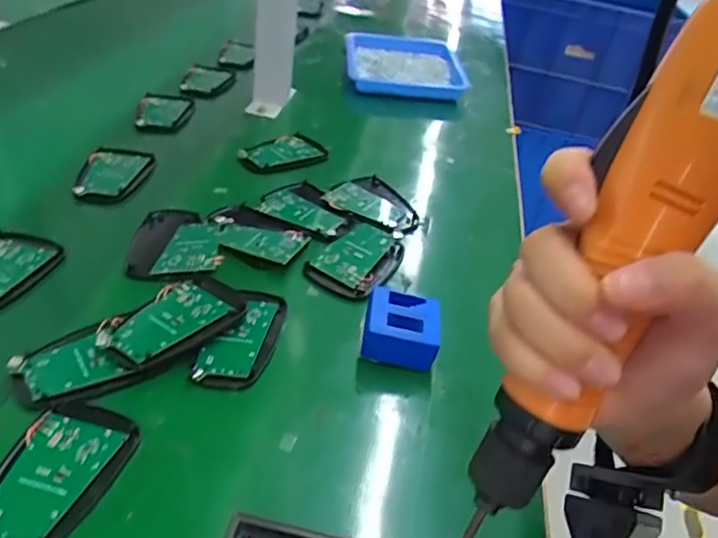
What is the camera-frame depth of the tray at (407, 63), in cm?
87.7
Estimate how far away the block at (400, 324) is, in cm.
43.1
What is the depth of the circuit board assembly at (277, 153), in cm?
64.8
